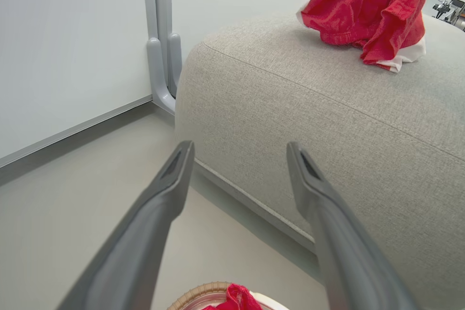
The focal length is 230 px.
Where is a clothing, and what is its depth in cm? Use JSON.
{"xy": [361, 9], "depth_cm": 29.5}
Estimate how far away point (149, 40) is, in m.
0.555
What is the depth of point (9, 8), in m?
0.329
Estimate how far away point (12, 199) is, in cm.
42.3
